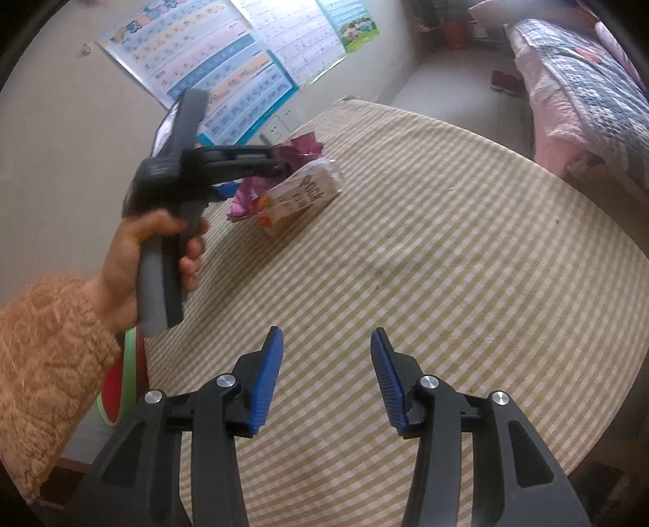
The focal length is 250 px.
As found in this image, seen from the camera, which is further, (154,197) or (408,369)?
(154,197)

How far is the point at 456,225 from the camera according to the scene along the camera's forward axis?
19.4 centimetres

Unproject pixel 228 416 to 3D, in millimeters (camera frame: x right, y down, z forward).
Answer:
(-30, 45, 65)

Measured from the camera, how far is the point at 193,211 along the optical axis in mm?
182

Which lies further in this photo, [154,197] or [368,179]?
[368,179]

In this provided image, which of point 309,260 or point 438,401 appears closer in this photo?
point 438,401

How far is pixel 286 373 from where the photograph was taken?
8.21 inches

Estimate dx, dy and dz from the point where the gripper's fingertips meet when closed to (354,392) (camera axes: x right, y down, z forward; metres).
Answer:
(0.022, 0.055, 0.045)

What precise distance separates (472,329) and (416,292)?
54mm

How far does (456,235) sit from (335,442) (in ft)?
0.640

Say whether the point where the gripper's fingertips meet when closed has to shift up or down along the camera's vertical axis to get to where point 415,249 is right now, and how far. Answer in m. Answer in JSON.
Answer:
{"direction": "up", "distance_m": 0.056}

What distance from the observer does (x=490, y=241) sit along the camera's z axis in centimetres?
17.2

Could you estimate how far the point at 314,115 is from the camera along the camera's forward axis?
0.780 metres

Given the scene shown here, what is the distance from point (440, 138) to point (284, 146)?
185 mm

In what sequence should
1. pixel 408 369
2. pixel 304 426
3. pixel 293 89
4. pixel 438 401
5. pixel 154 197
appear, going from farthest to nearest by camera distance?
pixel 293 89 → pixel 304 426 → pixel 154 197 → pixel 408 369 → pixel 438 401

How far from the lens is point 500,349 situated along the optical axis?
137mm

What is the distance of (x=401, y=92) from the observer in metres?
1.123

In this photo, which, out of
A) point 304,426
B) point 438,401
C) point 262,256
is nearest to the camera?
point 438,401

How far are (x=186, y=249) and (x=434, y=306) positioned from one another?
0.664ft

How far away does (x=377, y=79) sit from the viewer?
3.171 feet

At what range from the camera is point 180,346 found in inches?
11.73

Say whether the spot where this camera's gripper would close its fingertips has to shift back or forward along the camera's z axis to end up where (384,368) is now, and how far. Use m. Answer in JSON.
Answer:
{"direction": "back", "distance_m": 0.033}

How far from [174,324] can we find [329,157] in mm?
282

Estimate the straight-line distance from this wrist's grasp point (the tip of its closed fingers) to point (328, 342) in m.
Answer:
0.078

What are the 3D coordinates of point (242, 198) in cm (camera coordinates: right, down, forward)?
(-9.5, -8.6, 26.9)

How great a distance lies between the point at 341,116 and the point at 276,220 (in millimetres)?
249

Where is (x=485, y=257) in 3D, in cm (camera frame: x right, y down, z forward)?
(12.8, -1.2, 17.0)
